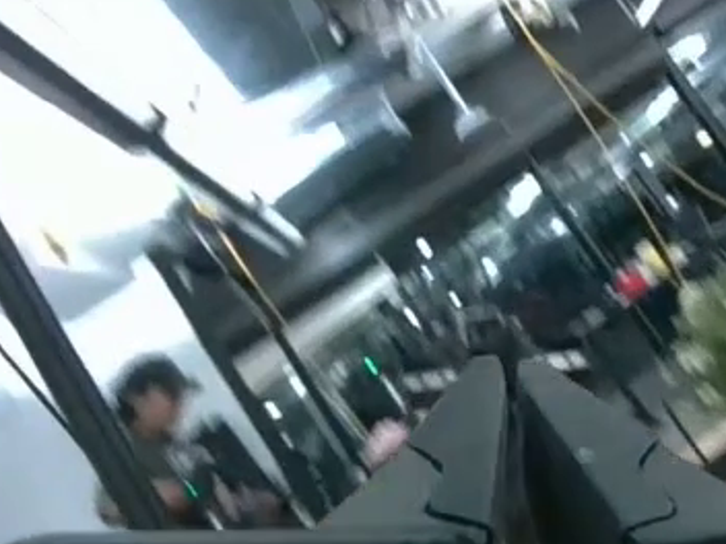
### Out of the spot at column 566, row 526 and the spot at column 712, row 44, which one is the farther away?
spot at column 712, row 44

### Work out how far the spot at column 681, row 159 is from the camera's viewpoint. Use feet.
14.3

### What is the distance between the spot at column 681, row 159 and the spot at column 100, row 200, measured point to point (feet)?
11.8

### Which one's further back, the spot at column 9, row 112 or the spot at column 100, row 200?
spot at column 100, row 200

### How much distance separates the camera from the spot at column 716, row 246 (feet)?
14.0

### What's the camera's distance to the spot at column 267, row 384 (feet)?
13.8

### What's the 3D distance the spot at column 716, row 246 to the spot at column 712, row 44 (feet)?
4.5

